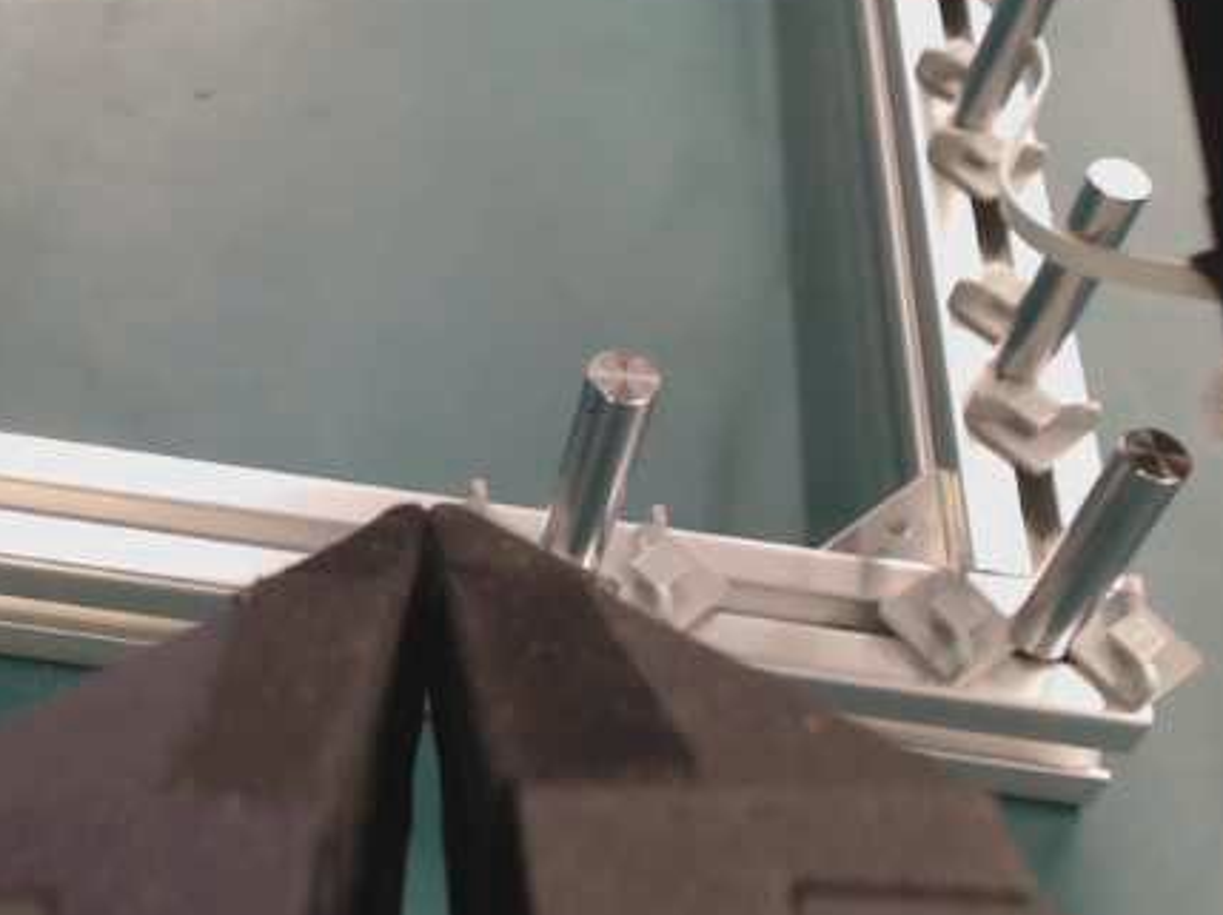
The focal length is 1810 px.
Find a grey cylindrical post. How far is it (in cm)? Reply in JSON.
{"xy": [1150, 463], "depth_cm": 29.4}
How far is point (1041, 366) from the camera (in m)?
0.38
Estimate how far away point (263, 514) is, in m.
0.34
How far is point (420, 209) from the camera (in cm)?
43.9
